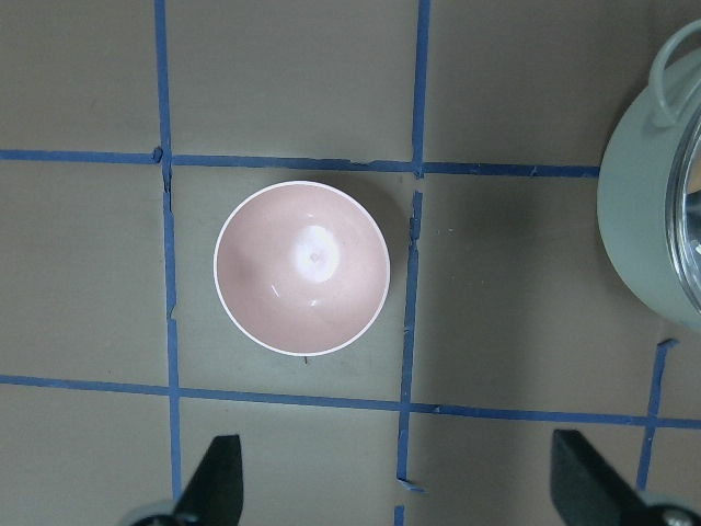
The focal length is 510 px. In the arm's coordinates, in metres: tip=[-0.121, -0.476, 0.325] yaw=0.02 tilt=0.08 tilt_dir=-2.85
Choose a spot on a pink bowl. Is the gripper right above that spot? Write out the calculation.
Pink bowl: pixel (302, 258)
Going straight down, the gripper lands at: (394, 278)
Offset right in the image ≈ -0.087 m
Offset up in the image ≈ 0.022 m
Image right, in the arm's axes = (cos(yaw), sin(yaw)) = (cos(0.02), sin(0.02)) = (1.000, 0.020)
Image up, in the arm's axes = (-sin(yaw), cos(yaw)) = (-0.020, 1.000)
Move = offset right * image right + offset up * image up = -0.087 * (1.000, 0.020) + 0.022 * (-0.020, 1.000) = (-0.087, 0.020) m
Target = tip + move = (-0.121, -0.476) + (-0.087, 0.020) = (-0.208, -0.456) m
Length of the move = sqrt((-0.087)^2 + 0.020^2) = 0.089 m
Lined up (within 0.02 m)? 0.089 >= 0.02, so no
